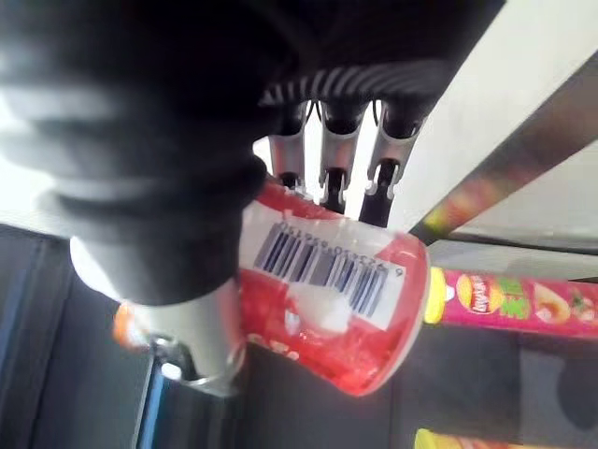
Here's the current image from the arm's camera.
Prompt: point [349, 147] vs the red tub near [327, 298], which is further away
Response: point [349, 147]

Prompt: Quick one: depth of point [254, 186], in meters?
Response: approximately 0.063 meters

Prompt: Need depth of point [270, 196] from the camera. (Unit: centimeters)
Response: approximately 10.5 centimeters

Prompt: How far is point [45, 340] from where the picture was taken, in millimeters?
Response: approximately 564 millimeters

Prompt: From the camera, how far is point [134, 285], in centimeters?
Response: approximately 6.2 centimeters

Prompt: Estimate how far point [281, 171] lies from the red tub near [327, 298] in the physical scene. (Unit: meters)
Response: approximately 0.077 meters

